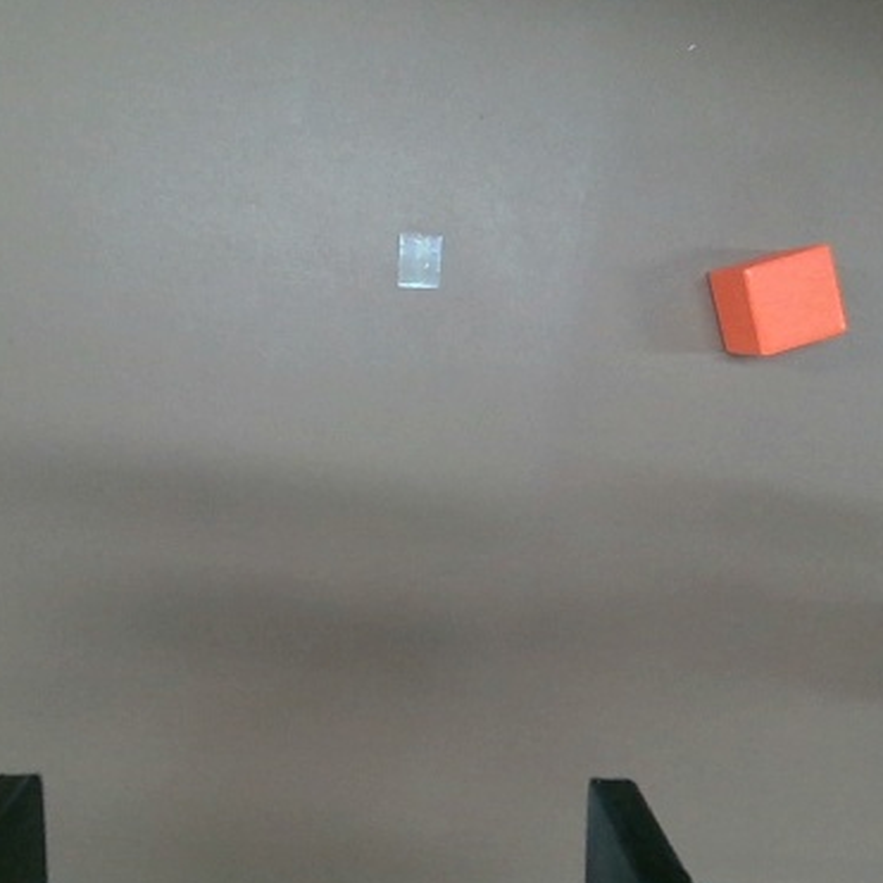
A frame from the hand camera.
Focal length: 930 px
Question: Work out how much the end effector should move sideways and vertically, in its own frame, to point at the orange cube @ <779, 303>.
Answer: Move 225 millimetres right and 112 millimetres up.

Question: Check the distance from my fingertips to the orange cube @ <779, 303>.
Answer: About 422 millimetres from the orange cube @ <779, 303>.

